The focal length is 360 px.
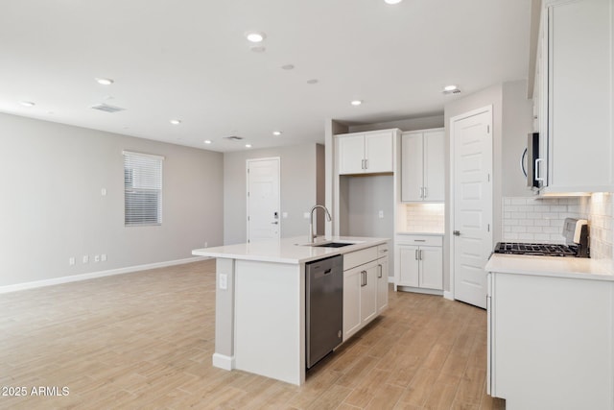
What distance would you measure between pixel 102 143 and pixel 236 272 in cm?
531

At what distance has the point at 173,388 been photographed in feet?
8.26

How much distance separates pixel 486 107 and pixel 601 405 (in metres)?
3.40

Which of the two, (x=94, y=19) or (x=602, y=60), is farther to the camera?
(x=94, y=19)

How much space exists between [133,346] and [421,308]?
327cm

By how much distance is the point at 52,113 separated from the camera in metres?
5.47

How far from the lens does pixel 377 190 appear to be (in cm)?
614

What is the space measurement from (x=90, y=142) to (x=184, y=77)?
3.61 meters

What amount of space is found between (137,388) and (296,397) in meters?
1.13

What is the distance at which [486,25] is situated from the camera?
2842mm

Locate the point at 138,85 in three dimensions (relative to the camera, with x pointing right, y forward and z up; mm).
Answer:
(-1976, 4230, 1396)

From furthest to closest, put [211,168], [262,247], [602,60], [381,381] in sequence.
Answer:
1. [211,168]
2. [262,247]
3. [381,381]
4. [602,60]

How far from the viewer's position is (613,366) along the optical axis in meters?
1.82

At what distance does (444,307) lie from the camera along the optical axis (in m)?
4.56

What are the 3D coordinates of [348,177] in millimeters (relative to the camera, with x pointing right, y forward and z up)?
(727, 6277, 484)

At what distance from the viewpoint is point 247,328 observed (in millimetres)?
2734

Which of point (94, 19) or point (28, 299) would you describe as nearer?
point (94, 19)

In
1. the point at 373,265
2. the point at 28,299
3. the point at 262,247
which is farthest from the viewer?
the point at 28,299

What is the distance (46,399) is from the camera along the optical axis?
7.79 feet

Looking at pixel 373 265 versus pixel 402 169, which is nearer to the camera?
pixel 373 265

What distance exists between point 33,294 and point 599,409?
6.53 meters

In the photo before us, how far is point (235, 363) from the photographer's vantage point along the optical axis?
9.17ft

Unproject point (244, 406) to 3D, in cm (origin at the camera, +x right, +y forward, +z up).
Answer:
(-39, 226, -126)
